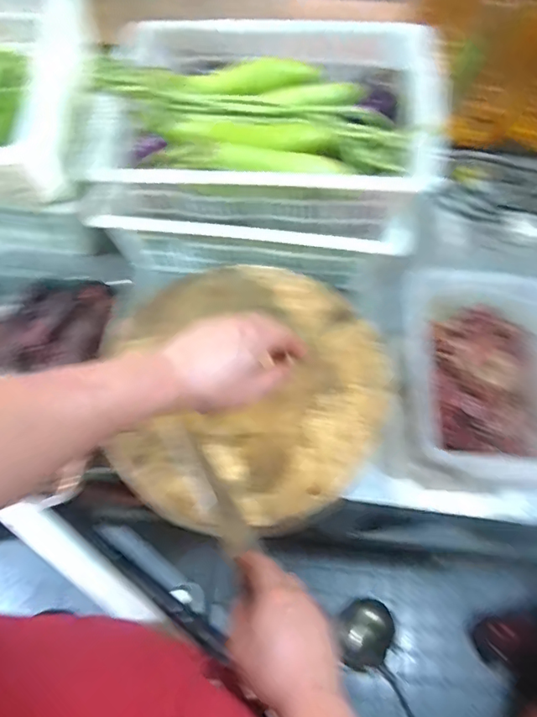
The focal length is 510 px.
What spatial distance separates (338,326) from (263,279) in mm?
142

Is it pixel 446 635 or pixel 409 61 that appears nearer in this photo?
pixel 409 61

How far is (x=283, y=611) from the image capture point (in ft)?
1.424

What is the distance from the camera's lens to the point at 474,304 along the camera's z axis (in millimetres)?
832

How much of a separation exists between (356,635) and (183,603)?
50.9cm

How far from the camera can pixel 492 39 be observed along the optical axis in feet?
3.270

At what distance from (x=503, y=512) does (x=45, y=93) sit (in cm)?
94.2

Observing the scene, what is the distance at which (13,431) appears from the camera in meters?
0.338

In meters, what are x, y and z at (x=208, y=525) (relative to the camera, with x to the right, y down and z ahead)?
(-0.076, 0.212, 0.645)

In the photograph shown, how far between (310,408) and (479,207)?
0.610 meters

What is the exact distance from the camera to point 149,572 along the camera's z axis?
1464mm

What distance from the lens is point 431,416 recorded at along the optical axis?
726 mm

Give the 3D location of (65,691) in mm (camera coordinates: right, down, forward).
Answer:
(-116, 191, 291)

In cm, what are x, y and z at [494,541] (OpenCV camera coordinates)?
(60.8, 49.3, 136.7)

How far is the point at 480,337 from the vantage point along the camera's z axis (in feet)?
2.627

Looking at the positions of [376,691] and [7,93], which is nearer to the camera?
[7,93]

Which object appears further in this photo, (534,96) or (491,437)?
(534,96)

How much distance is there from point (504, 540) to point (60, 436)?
1.341m

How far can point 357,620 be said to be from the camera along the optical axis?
1055mm

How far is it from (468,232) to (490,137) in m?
0.259

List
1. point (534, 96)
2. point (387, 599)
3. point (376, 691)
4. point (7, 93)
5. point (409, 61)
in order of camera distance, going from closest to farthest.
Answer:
point (7, 93), point (409, 61), point (534, 96), point (376, 691), point (387, 599)

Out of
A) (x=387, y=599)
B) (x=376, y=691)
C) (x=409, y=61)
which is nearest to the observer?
(x=409, y=61)

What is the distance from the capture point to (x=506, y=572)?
1.370 meters
